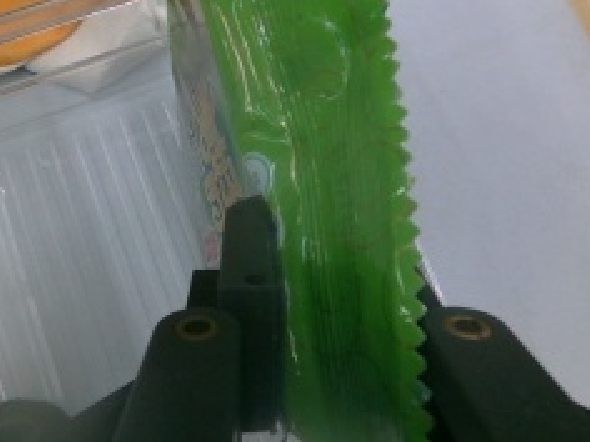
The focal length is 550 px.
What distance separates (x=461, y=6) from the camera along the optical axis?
0.856ft

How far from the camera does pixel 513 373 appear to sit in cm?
6.7

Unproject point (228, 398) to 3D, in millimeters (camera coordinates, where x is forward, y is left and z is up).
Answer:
(60, 7, -20)

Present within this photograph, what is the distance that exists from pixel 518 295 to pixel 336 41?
194 mm

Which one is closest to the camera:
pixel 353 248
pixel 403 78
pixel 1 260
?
pixel 353 248

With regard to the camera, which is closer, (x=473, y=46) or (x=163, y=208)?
(x=163, y=208)

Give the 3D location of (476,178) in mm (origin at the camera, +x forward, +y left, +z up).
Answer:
(248, -80, 19)

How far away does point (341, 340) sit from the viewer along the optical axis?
8.2 cm

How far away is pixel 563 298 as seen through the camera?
245mm

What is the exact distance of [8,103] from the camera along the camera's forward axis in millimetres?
226

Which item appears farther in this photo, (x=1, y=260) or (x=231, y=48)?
(x=1, y=260)

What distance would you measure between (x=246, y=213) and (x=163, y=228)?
0.454 feet

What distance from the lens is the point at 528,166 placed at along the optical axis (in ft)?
0.828

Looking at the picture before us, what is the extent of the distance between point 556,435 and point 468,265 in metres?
0.191

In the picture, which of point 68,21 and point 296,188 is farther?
point 68,21

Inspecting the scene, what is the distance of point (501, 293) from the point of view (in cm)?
24.1

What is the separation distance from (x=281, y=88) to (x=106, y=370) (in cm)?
16.8

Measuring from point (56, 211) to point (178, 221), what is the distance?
0.052m

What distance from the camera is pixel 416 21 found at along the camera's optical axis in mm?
257

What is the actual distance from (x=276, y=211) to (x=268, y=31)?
0.030 metres

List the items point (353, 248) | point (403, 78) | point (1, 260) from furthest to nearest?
1. point (403, 78)
2. point (1, 260)
3. point (353, 248)

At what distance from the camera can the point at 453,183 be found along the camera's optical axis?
0.247 m

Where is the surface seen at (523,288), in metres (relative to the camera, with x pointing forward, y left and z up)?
(0.243, -0.098, -0.029)
